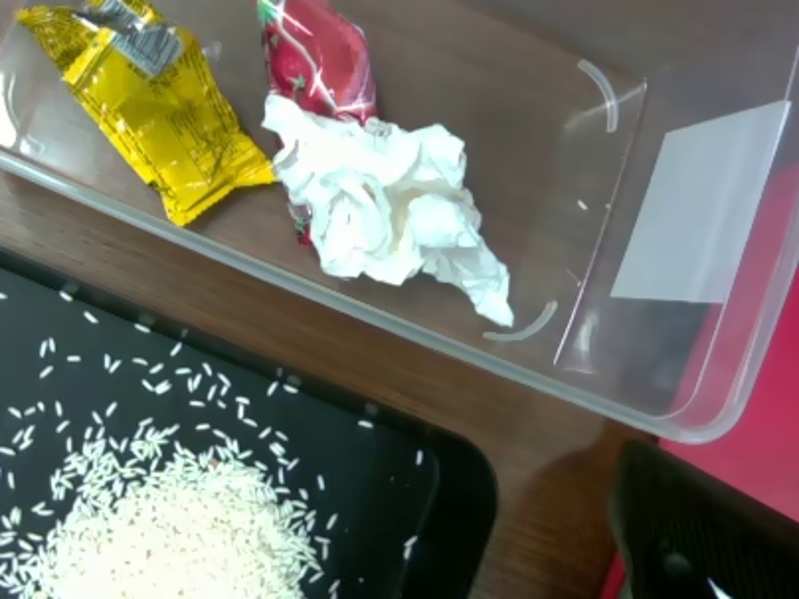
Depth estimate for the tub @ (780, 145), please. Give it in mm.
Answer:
227 millimetres
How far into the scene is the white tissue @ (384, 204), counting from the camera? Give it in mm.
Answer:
245 millimetres
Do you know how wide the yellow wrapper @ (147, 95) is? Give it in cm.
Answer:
5.3 centimetres
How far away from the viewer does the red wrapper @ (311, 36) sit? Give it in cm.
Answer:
25.9 centimetres
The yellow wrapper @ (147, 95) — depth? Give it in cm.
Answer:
24.3 centimetres
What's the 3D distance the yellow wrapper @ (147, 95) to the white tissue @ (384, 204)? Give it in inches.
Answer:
3.9 inches
